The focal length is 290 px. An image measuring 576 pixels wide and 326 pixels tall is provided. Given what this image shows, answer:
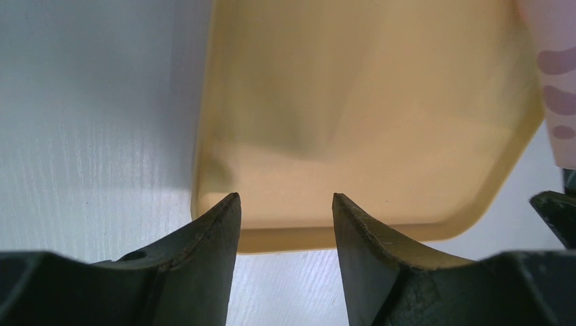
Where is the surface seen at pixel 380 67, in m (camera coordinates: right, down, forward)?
(0.048, -0.051, 0.153)

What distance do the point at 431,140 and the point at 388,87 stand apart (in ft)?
0.182

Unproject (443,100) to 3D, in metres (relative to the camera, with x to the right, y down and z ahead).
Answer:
(0.094, -0.039, 0.178)

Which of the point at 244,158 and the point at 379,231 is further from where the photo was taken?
the point at 244,158

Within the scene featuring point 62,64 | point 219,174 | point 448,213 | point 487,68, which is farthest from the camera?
point 448,213

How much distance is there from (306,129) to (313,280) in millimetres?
127

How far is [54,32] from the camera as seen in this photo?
10.5cm

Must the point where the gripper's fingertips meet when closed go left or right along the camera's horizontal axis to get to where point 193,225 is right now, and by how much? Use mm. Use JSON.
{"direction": "left", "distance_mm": 31}

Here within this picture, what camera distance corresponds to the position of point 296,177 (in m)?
0.170

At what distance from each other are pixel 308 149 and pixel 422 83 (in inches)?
2.99

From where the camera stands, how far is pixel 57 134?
0.121 metres

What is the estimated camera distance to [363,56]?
0.147 m

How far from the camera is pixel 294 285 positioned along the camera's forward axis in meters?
0.219

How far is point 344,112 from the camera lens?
0.524 feet

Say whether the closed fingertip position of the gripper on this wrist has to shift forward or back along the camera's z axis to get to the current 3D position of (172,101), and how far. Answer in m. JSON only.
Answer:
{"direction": "back", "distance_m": 0.020}

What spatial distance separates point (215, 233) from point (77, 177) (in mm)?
83

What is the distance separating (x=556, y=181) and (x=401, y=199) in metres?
0.177

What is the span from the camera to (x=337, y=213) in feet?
0.427

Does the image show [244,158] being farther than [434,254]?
Yes

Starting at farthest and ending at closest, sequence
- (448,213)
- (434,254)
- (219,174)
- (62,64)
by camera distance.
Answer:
1. (448,213)
2. (219,174)
3. (62,64)
4. (434,254)

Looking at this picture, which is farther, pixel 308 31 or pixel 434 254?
pixel 308 31

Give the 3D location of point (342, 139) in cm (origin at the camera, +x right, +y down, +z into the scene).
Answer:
(3.1, -1.4, 16.8)

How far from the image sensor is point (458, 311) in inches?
1.78

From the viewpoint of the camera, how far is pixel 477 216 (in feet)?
0.779

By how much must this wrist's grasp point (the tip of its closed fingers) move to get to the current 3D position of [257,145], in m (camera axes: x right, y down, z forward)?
(-0.015, -0.027, 0.003)

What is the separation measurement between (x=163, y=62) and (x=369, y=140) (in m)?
0.117

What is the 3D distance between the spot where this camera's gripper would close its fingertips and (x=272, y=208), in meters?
0.029
